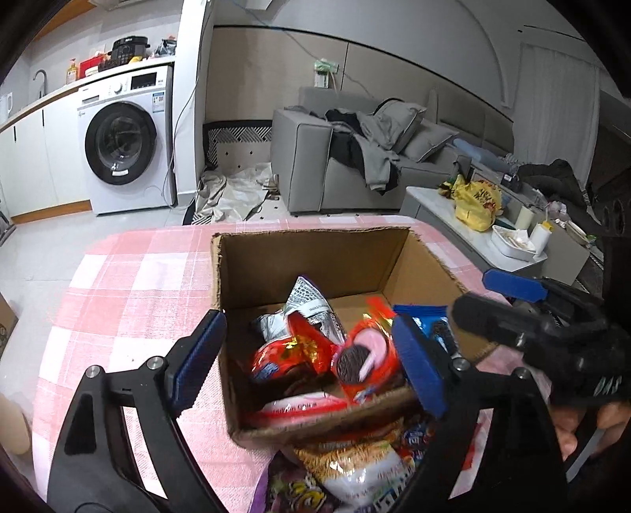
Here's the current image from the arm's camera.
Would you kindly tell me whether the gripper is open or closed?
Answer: Open
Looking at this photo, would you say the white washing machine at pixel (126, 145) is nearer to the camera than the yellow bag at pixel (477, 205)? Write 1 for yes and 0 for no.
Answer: 0
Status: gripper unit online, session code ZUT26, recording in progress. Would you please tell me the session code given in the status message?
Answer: The session code is ZUT26.
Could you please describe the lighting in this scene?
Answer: Bright and fairly even
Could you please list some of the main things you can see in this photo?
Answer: Cardboard box, snack packets, sofa, washing machine, checked tablecloth
